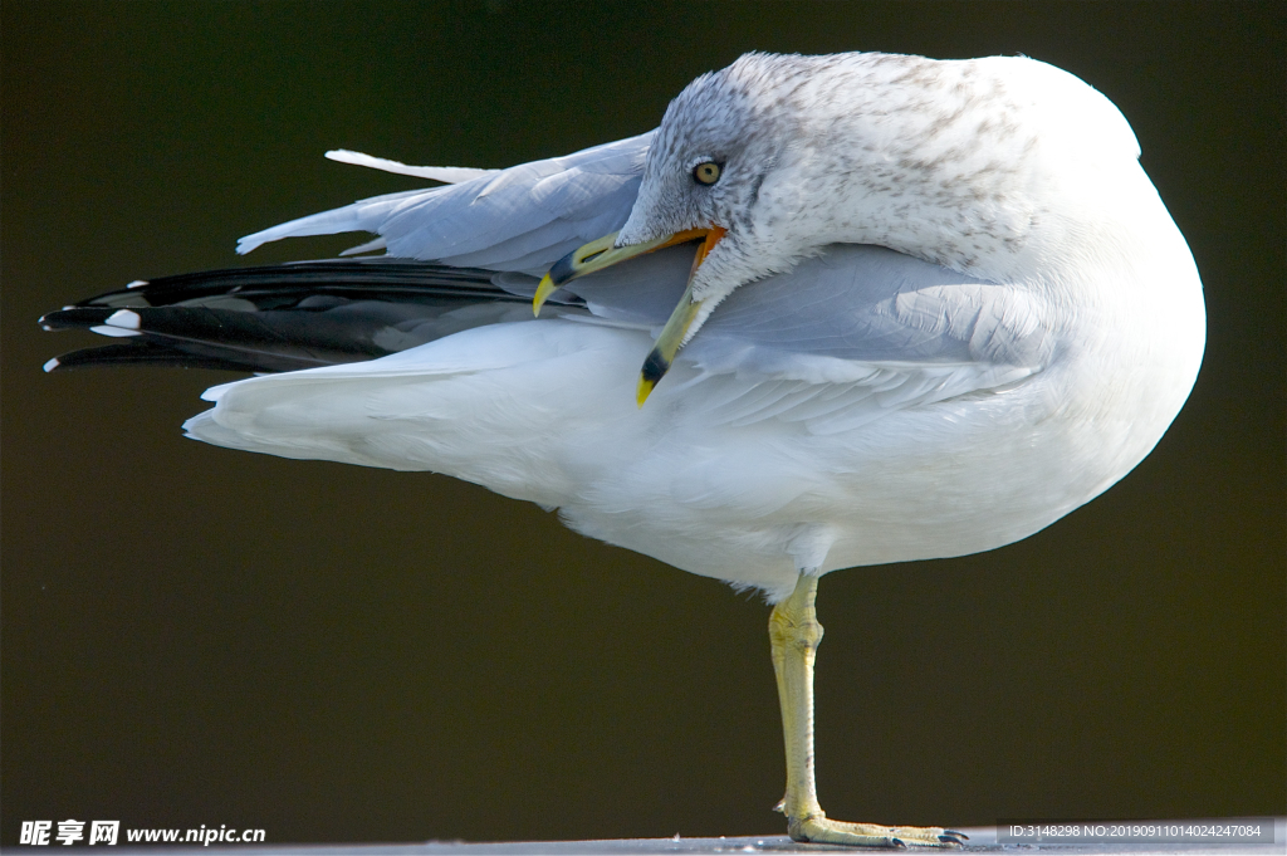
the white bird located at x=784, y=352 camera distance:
55.8 centimeters
